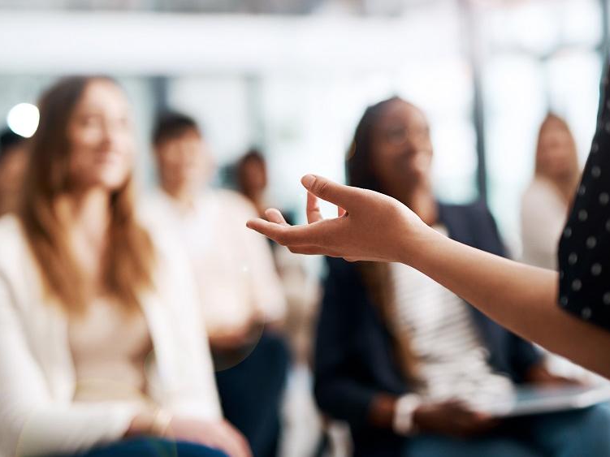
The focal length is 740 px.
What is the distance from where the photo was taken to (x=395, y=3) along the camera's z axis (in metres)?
6.43

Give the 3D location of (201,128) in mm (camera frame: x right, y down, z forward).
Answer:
(-416, -400, 2950)

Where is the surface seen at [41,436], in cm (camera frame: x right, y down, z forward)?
(-46, 37, 130)

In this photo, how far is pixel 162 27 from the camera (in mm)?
6526

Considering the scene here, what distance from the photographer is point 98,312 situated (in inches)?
59.2

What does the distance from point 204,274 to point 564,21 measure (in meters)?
4.10

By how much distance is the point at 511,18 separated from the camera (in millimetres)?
5813

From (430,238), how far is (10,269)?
1029 mm

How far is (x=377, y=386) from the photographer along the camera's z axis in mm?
1681

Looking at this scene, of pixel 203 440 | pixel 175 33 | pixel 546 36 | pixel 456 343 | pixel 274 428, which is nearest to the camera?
pixel 203 440

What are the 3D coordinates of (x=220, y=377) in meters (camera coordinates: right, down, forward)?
(-0.25, 0.44, 2.18)

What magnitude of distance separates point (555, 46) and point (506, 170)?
97cm

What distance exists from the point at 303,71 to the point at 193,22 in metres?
1.08

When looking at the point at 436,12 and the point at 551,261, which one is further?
the point at 436,12

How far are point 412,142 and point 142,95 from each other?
17.8ft

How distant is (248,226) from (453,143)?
17.1 ft

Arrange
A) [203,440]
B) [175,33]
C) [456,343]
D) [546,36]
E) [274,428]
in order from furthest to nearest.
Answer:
[175,33] → [546,36] → [274,428] → [456,343] → [203,440]

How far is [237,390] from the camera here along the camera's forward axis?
222 centimetres

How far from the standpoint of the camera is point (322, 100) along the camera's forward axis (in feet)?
22.2

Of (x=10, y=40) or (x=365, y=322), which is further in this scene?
(x=10, y=40)

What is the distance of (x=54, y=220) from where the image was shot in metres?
1.52

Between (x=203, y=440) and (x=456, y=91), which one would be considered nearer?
(x=203, y=440)

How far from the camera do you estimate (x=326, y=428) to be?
9.37 feet
